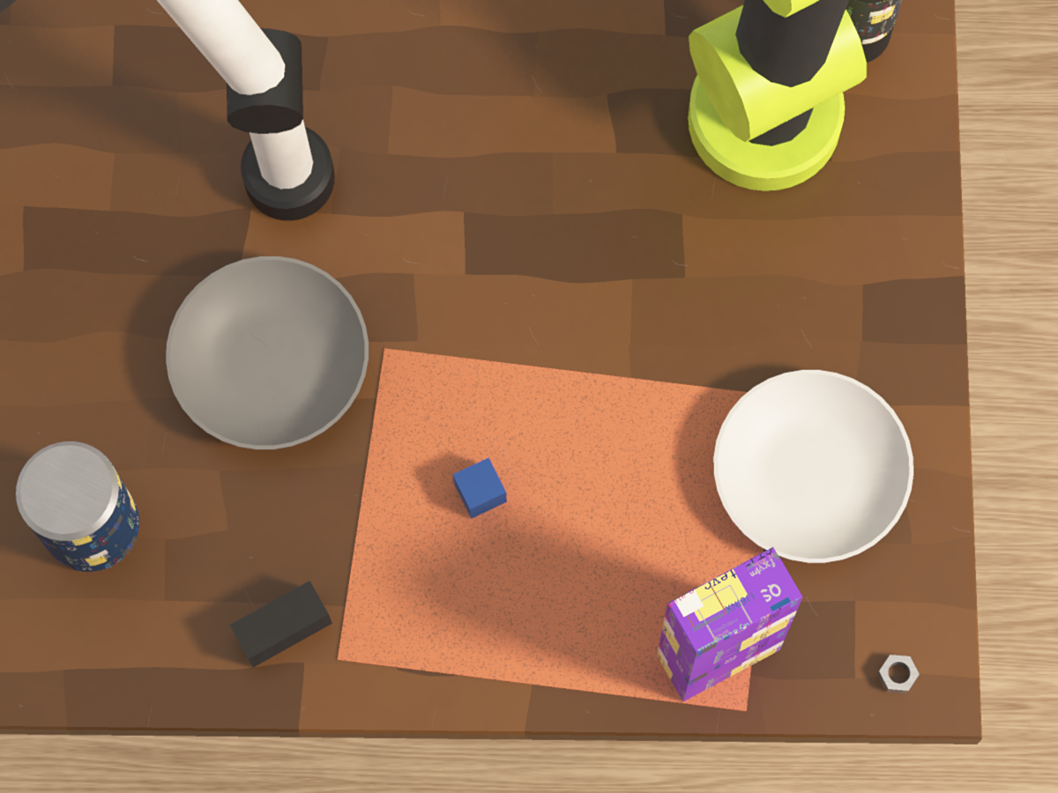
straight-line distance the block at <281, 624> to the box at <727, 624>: 0.36 metres
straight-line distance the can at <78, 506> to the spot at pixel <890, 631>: 0.61 metres
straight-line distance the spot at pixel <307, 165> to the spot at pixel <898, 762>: 1.11 metres
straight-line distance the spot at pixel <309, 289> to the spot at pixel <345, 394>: 0.09 metres
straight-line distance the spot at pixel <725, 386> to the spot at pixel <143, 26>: 0.55 metres
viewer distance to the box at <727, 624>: 1.79 metres
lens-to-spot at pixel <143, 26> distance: 2.13 metres
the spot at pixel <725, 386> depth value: 2.04 metres
